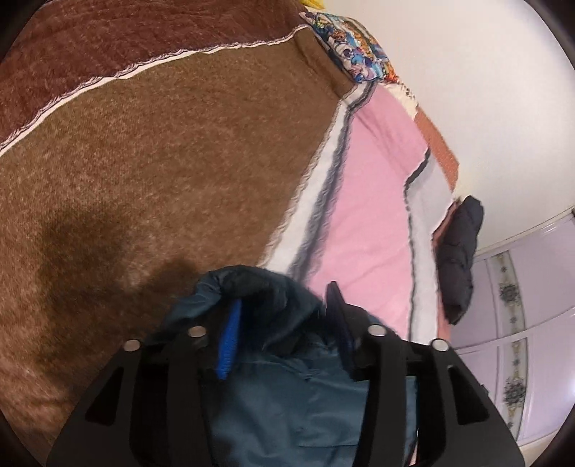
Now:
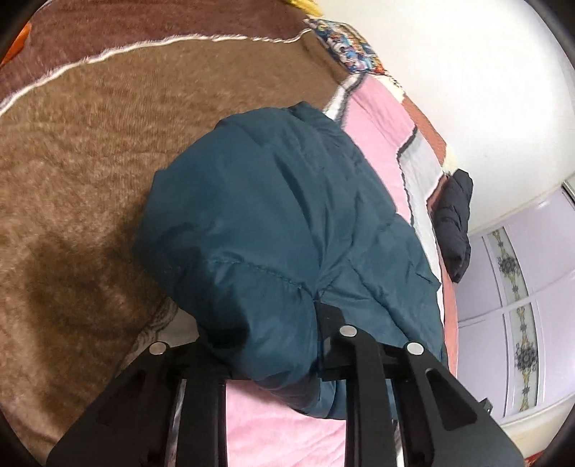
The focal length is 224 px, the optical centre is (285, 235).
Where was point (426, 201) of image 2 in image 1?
[432, 236]
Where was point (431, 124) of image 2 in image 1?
[445, 140]
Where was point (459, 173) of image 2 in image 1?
[470, 201]
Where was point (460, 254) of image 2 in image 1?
[461, 303]
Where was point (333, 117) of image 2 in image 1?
[324, 177]
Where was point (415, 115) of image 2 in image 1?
[428, 132]
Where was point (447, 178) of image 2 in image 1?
[457, 206]
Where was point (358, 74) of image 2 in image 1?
[365, 84]
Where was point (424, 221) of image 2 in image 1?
[427, 273]
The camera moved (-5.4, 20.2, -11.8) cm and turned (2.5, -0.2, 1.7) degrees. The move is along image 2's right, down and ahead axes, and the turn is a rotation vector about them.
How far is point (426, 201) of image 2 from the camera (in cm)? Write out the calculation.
Same point in image 1: (432, 236)
Lens distortion: too large to triangulate
Estimated depth ≈ 104.1 cm
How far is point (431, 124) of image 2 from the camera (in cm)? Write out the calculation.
Same point in image 1: (445, 140)
Lens distortion: too large to triangulate
Estimated depth ≈ 111.0 cm
